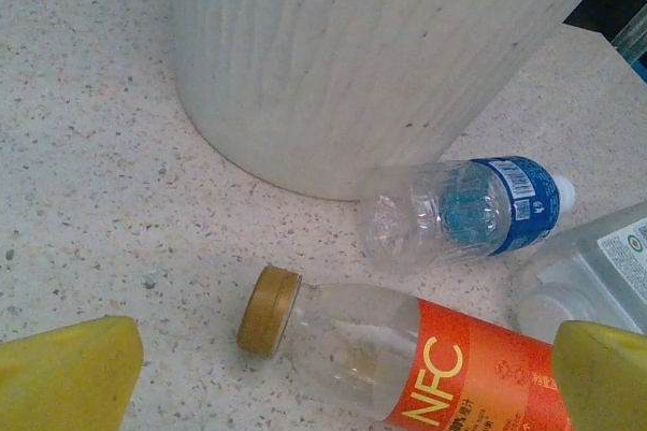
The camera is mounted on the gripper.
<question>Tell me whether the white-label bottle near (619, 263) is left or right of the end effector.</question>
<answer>It's right for the white-label bottle near (619, 263).</answer>
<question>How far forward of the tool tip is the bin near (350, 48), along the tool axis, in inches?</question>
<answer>Roughly 4.9 in.</answer>
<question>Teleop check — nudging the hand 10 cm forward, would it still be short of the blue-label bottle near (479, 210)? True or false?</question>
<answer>True</answer>
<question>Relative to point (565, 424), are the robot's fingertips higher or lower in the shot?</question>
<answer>In the shot, the robot's fingertips appear higher than point (565, 424).</answer>
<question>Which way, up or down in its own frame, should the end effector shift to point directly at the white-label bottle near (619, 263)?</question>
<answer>You'd move down.</answer>
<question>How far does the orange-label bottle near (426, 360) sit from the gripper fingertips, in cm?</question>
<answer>Estimated at 9.5 cm.</answer>
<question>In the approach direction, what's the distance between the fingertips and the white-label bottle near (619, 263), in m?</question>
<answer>About 0.145 m along the axis.</answer>
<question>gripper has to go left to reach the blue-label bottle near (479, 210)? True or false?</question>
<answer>False</answer>
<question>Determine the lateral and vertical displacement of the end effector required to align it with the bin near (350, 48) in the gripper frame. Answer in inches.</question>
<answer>To center the bin near (350, 48) on the tool axis, the gripper moves 0.1 in right and 1.7 in up.</answer>
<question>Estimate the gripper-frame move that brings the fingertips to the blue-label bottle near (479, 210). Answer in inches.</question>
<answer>Move 3.1 in right, 1.9 in down and 5.7 in forward.</answer>
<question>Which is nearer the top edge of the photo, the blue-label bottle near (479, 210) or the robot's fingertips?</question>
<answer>The blue-label bottle near (479, 210) is closer to the top edge than the robot's fingertips.</answer>
